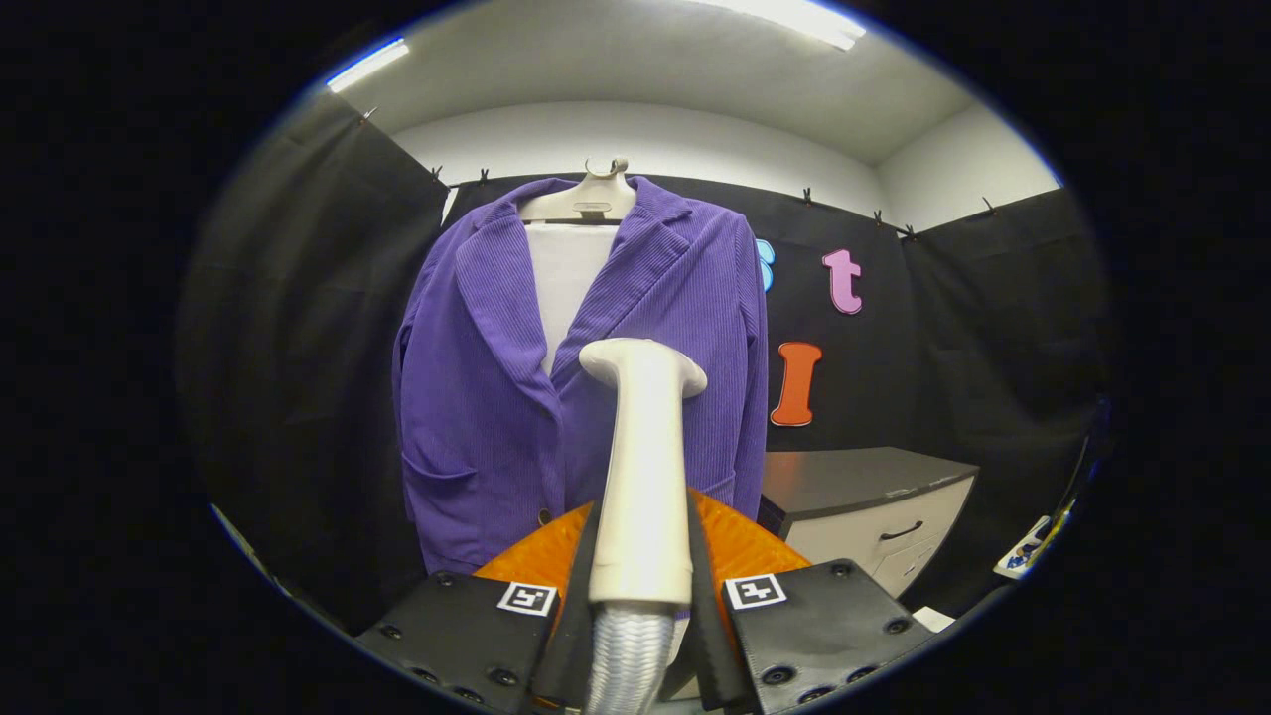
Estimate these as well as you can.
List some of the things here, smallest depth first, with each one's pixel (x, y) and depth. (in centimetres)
1. purple corduroy jacket: [494, 445]; 29.9 cm
2. white drawer cabinet: [886, 510]; 34.2 cm
3. white clothes hanger: [605, 198]; 37.2 cm
4. orange letter: [792, 410]; 100.6 cm
5. black curtain: [864, 387]; 101.0 cm
6. pink letter: [840, 264]; 103.3 cm

